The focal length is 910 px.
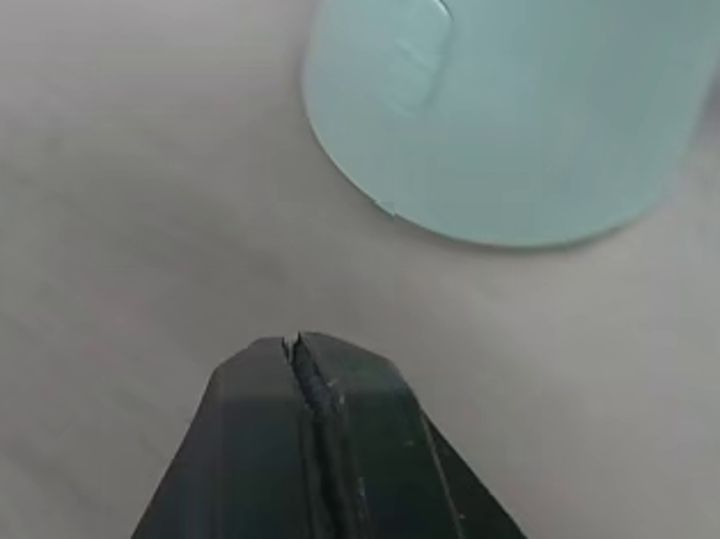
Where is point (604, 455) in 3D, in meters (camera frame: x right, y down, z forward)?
(0.039, 0.030, 0.148)

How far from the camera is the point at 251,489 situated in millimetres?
65

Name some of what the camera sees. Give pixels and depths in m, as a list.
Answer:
- oval button (429, 42): 0.151 m

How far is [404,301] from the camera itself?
16.1cm

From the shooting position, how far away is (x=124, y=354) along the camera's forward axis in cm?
14.9

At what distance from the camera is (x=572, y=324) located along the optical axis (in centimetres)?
16.2

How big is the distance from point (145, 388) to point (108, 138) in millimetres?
56

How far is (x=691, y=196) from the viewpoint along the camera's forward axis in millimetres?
181

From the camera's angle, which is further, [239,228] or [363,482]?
[239,228]

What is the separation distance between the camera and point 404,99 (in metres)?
0.160

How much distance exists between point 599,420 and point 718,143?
2.77 inches

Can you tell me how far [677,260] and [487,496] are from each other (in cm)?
11.6

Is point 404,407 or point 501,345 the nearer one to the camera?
point 404,407

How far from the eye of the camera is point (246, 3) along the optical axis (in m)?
0.200

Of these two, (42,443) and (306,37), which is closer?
(42,443)

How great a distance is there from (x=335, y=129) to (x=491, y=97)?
3.3cm

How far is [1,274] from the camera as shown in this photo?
155 millimetres

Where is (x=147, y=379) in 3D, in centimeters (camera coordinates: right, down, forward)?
(-3.5, 1.8, 14.7)
